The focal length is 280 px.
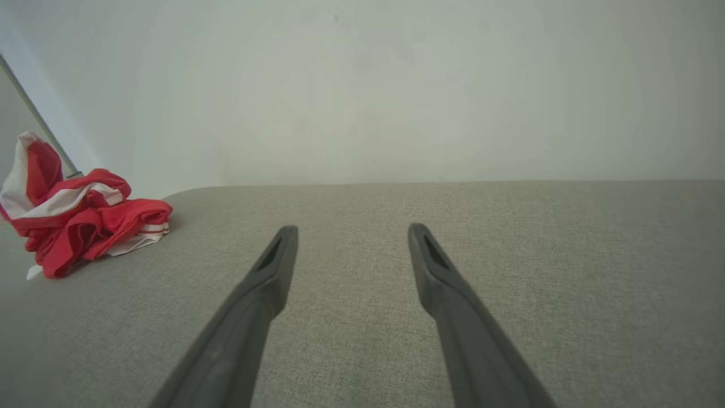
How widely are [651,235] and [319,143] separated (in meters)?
0.520

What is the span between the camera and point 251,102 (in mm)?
605

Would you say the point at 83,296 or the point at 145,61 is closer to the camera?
the point at 83,296

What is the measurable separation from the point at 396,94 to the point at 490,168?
215 millimetres

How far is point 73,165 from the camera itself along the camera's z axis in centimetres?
90.1

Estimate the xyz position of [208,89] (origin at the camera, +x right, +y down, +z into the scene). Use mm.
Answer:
(-349, -258, 627)

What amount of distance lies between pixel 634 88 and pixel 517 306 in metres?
0.407

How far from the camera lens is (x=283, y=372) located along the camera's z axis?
0.186m

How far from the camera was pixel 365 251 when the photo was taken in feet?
0.893

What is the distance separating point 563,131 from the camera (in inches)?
17.15

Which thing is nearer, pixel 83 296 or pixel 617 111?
pixel 83 296

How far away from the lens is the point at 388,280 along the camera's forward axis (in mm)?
234

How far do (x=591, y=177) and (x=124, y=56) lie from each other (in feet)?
3.408

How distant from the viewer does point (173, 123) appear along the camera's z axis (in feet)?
2.342

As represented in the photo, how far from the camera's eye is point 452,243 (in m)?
0.260

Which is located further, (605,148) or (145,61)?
(145,61)

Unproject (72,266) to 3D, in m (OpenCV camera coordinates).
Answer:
(-0.382, 0.083, 0.352)
